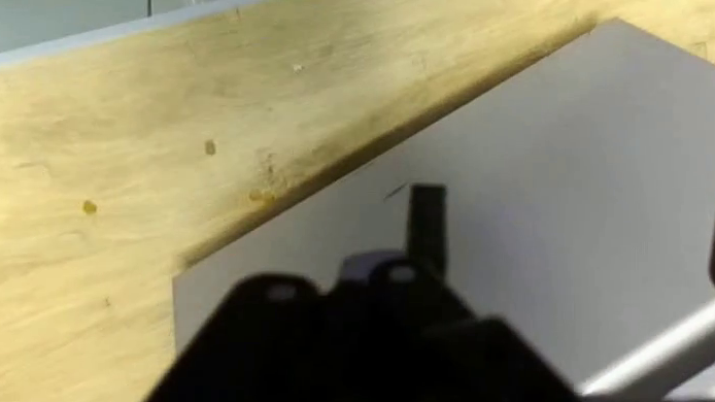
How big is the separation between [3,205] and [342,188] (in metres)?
0.236

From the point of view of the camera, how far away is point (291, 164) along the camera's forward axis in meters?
0.589

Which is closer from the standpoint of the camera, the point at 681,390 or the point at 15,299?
the point at 681,390

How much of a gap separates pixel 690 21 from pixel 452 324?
0.599 m

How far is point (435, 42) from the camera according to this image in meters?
0.571

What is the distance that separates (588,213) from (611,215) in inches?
0.54

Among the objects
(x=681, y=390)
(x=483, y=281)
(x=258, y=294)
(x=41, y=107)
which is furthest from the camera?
(x=41, y=107)

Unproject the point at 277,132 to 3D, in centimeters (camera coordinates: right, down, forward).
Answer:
(-5.9, -5.2, 57.4)

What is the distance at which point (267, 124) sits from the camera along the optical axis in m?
0.570

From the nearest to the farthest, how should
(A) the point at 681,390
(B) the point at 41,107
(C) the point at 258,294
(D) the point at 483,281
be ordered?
1. (C) the point at 258,294
2. (A) the point at 681,390
3. (D) the point at 483,281
4. (B) the point at 41,107

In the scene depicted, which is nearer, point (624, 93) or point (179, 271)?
point (624, 93)

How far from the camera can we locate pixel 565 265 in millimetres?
386

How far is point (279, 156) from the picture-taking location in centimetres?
58.3

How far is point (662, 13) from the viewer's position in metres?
0.604

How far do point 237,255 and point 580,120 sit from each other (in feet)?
0.835

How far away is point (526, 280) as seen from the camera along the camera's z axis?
39.1cm

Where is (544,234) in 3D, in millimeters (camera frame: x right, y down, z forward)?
(104, 19, 412)

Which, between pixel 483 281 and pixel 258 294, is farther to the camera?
pixel 483 281

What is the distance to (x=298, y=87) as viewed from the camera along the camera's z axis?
1.844 ft

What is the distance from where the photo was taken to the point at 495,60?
23.20 inches

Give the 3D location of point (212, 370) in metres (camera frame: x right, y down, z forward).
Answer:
(-0.018, 0.022, 0.101)

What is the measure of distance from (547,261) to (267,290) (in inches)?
11.80

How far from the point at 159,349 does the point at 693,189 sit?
441 millimetres
